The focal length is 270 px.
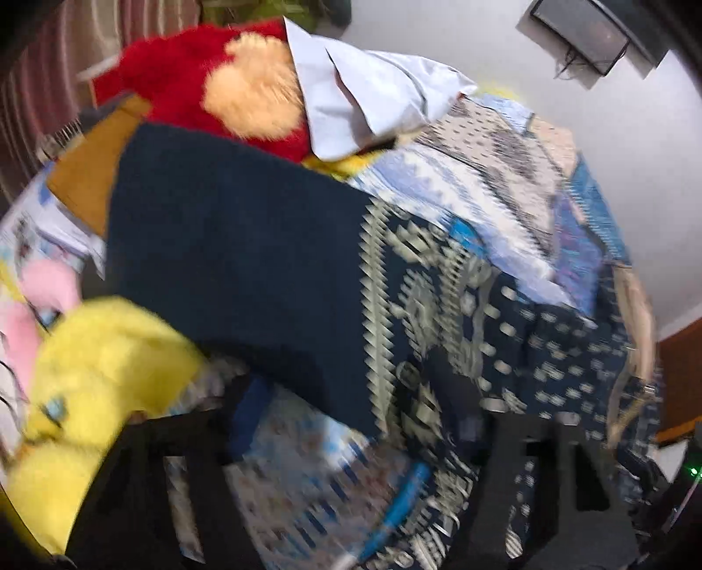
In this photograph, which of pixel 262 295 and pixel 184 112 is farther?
pixel 184 112

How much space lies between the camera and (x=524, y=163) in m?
0.323

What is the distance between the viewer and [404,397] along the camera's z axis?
121 mm

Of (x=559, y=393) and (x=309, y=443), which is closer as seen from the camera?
(x=309, y=443)

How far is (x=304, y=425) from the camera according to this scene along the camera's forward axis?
0.101 metres

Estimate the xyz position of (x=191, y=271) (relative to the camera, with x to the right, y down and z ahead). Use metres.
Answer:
(-0.082, -0.006, 0.121)

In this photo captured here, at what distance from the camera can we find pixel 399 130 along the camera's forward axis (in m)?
0.280

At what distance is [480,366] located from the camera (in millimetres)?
175

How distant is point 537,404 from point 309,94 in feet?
1.164

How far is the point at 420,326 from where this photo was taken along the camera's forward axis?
0.150 meters

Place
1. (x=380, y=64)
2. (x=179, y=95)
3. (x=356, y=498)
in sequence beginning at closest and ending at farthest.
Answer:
(x=356, y=498), (x=179, y=95), (x=380, y=64)

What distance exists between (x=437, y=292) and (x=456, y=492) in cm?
14.7

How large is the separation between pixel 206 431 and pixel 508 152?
17.39 inches

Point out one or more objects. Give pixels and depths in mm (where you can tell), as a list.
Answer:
- blue patchwork cover [504, 176]: 296 mm
- white cloth [363, 88]: 261 mm
- patterned blue cloth [307, 482]: 90 mm
- yellow plush [96, 351]

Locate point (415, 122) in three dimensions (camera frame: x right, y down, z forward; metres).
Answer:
(0.083, -0.209, 0.302)

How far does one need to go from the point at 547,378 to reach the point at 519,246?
14.6cm

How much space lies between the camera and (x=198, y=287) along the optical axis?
120 millimetres

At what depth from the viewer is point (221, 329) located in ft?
0.378
